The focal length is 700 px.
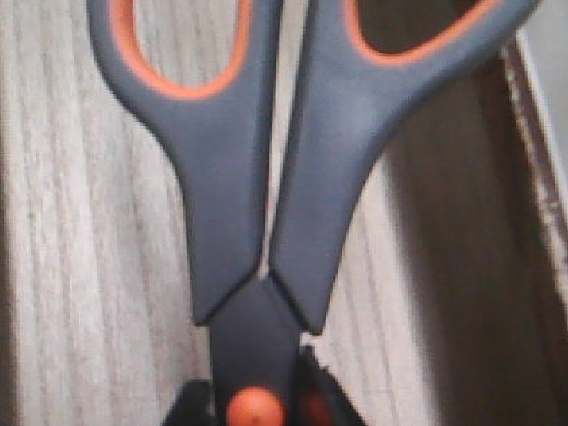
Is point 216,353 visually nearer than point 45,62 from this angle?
Yes

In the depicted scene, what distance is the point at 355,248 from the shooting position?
0.794 feet

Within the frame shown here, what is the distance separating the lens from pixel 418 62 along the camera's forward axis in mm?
97

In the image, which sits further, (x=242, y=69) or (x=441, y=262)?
(x=441, y=262)

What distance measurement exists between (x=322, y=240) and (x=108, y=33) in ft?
0.14

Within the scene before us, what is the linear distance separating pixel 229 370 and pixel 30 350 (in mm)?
105

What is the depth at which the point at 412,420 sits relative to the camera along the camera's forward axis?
231 mm

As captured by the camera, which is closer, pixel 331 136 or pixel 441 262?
pixel 331 136

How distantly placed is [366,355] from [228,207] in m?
0.14

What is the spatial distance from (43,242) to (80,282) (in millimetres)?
15

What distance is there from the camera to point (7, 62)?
21.0 cm

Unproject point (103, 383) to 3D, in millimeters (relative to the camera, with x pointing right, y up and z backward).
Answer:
(-50, -48, -193)

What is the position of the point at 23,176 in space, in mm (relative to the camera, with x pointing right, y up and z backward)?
(-75, 11, -201)

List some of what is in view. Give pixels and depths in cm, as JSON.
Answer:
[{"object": "scissors", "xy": [268, 143], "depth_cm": 10.2}]

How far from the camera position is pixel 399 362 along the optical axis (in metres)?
0.24

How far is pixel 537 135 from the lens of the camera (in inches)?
6.65

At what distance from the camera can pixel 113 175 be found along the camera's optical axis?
212 mm

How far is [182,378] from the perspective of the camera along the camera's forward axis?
20.2 cm
